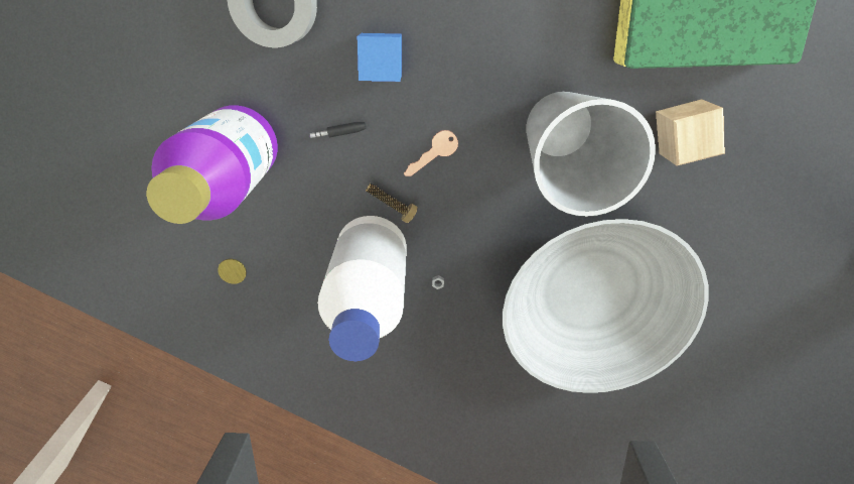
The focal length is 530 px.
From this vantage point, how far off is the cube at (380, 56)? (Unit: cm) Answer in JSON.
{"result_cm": 34.6}
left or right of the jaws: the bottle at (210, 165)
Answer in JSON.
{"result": "left"}
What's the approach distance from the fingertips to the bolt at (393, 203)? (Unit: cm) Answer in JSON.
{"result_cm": 28.6}
